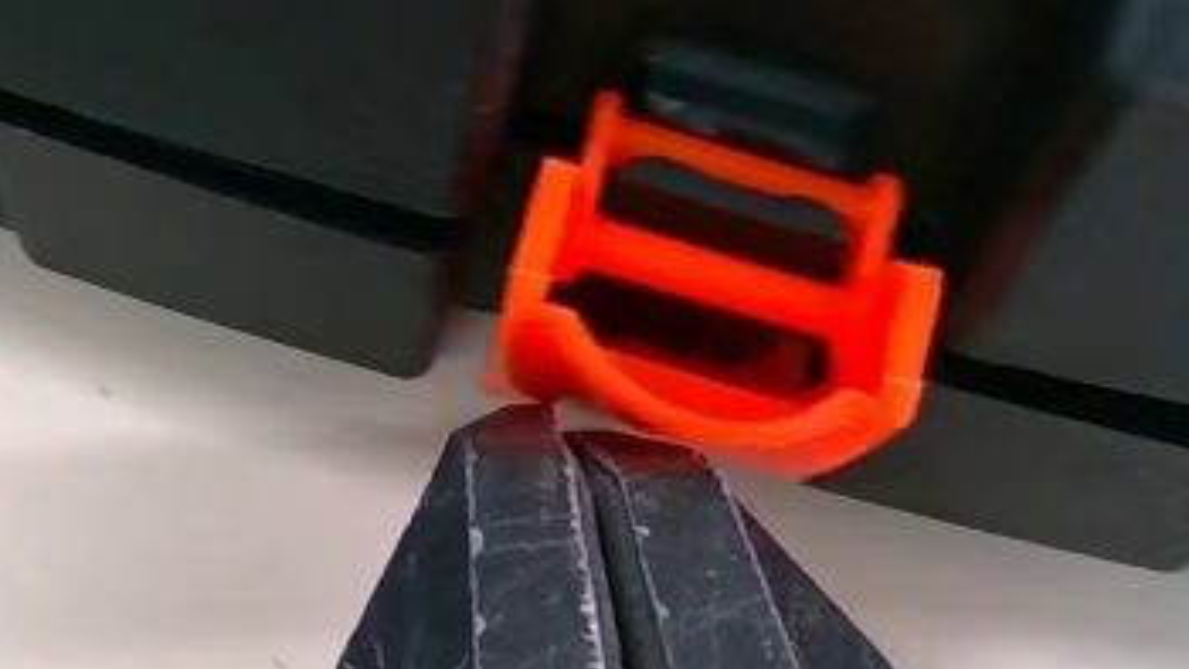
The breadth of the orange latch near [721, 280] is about three centimetres.
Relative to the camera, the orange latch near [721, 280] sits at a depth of nine centimetres.
